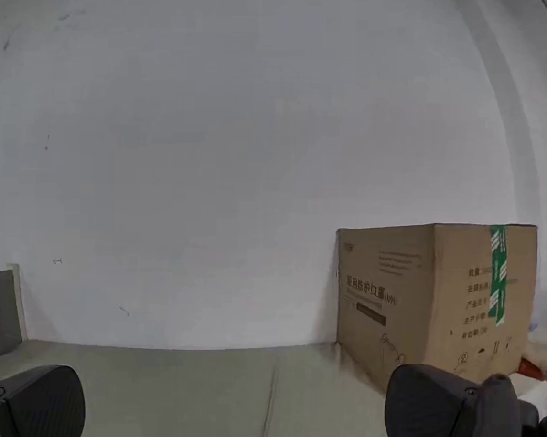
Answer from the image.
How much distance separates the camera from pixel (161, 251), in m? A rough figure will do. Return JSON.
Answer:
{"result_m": 1.03}
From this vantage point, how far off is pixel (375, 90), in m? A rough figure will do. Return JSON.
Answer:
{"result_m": 1.22}
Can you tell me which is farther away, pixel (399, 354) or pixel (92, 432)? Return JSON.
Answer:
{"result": "pixel (399, 354)"}
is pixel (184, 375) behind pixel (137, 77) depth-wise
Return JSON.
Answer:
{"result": false}
